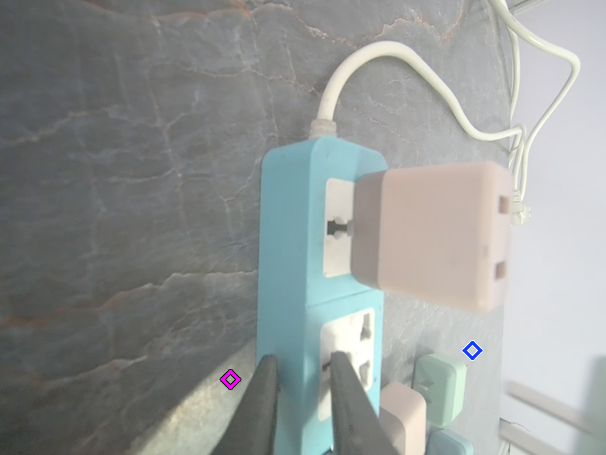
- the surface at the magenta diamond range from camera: 104 mm
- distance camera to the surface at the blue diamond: 319 mm
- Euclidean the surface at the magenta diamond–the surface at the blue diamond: 330 mm
